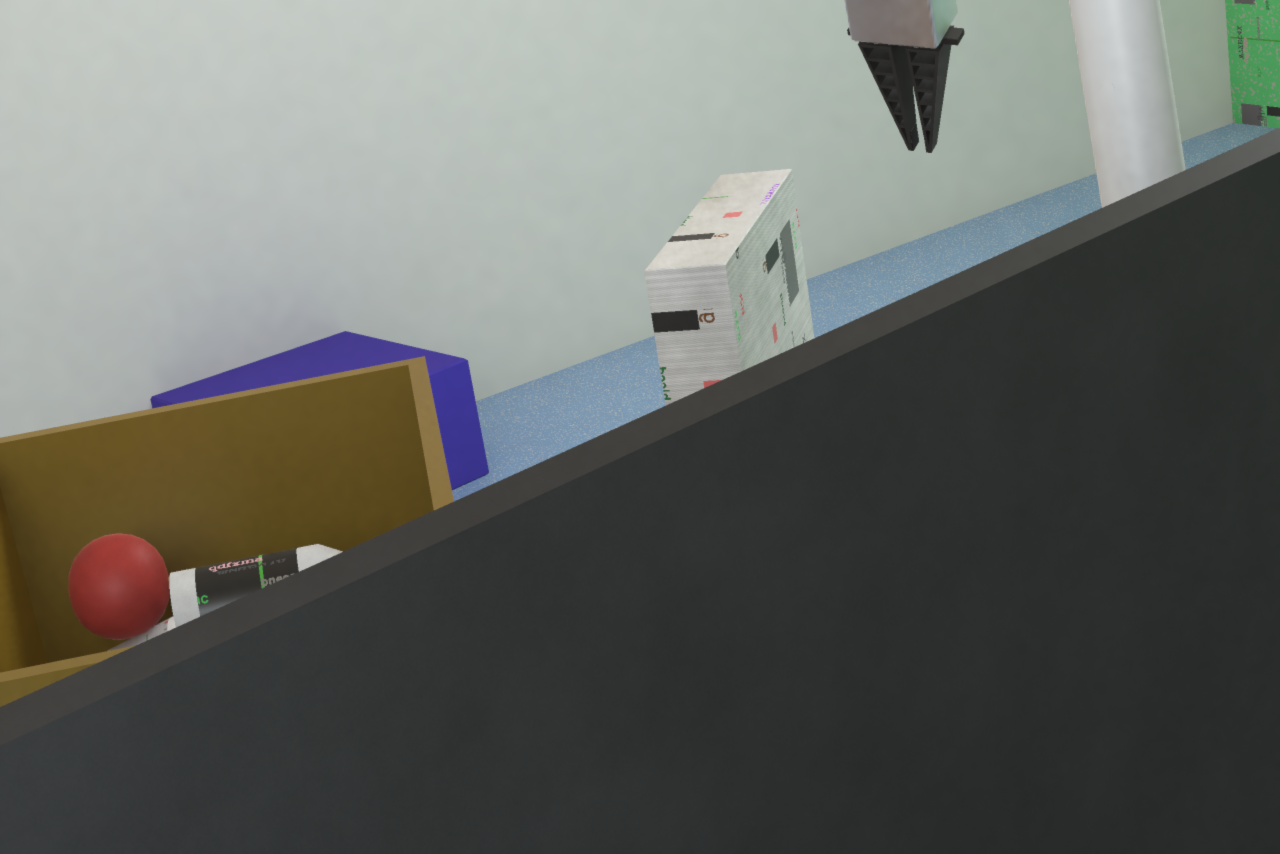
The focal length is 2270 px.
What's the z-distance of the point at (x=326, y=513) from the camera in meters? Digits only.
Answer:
1.53
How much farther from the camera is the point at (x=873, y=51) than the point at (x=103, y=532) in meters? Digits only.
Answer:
0.32
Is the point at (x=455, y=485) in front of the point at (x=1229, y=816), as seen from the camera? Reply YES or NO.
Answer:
NO.
